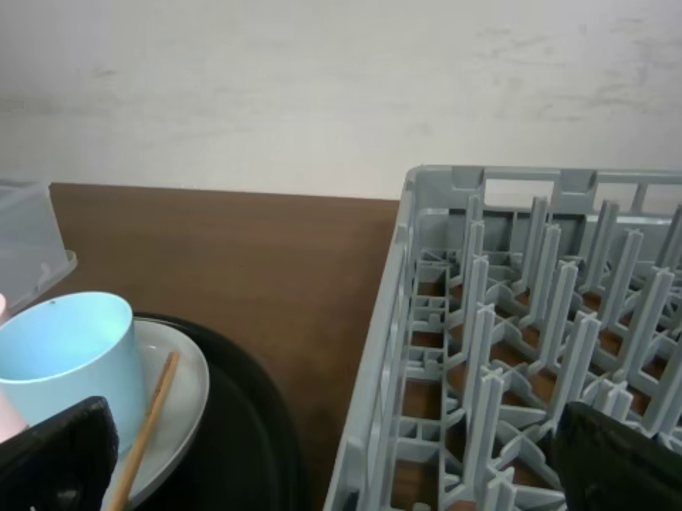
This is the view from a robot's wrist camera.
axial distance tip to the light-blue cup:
156 mm.
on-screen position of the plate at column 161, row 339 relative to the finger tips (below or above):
Above.
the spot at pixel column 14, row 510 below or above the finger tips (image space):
Below.
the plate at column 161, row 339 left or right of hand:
Left.
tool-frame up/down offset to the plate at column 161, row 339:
140 mm down.
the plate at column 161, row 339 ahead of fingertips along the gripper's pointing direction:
228 mm.
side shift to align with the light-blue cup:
167 mm to the left.
